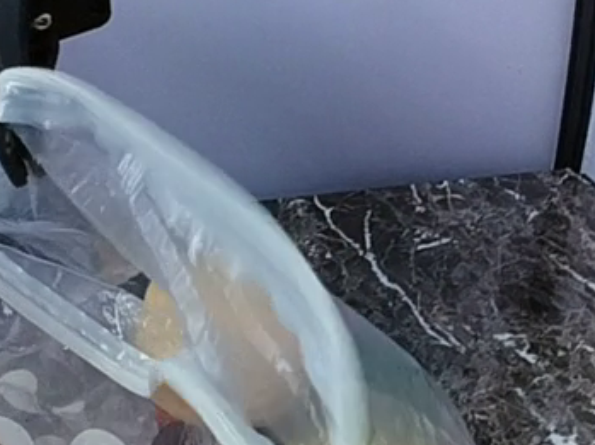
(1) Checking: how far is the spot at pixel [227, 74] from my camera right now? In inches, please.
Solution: approx. 25.5 inches
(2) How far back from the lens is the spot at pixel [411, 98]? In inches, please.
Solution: approx. 27.4 inches
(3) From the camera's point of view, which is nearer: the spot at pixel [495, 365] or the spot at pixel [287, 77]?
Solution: the spot at pixel [495, 365]
